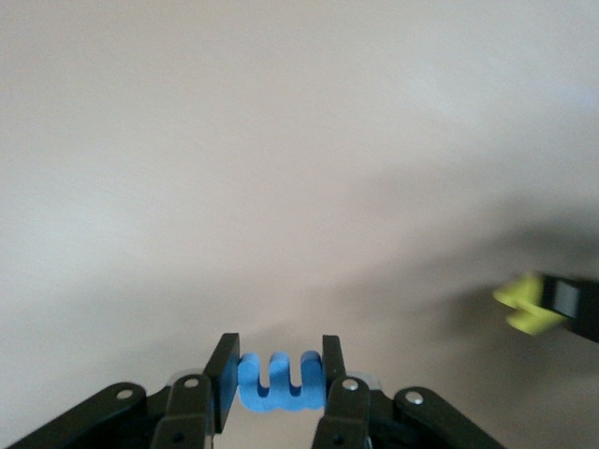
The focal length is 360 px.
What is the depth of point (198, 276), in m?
0.247
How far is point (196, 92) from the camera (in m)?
0.235
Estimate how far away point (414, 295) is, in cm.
24.5
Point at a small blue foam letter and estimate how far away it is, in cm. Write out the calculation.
Pixel: (277, 382)
Endpoints: (281, 352), (282, 410)
Size in pixels = sqrt((282 - 281)**2 + (410 - 352)**2) = 58 px
Real size ~ 2.3 cm
Distance = focal length * real size / size in pixels = 360 * 2.3 / 58 = 14.3 cm
